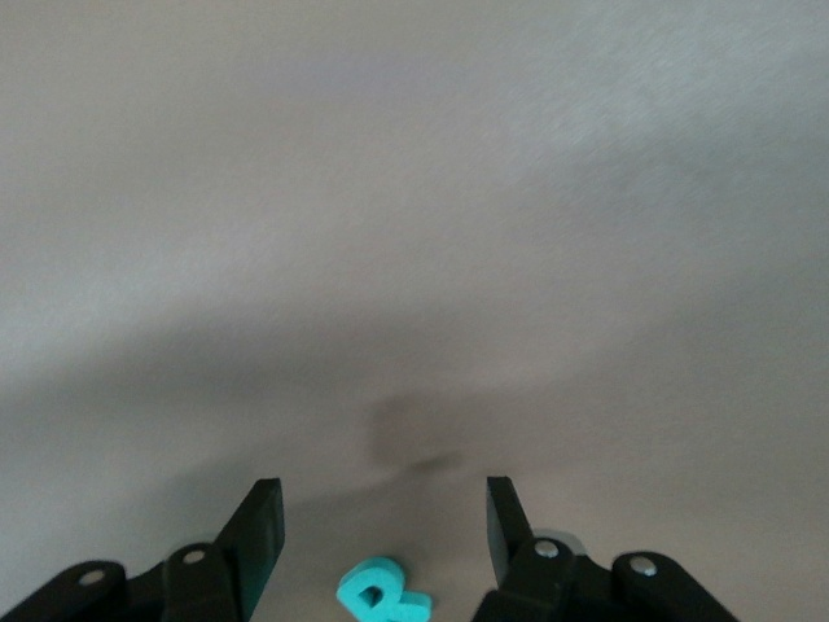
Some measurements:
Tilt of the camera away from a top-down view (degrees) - 10°
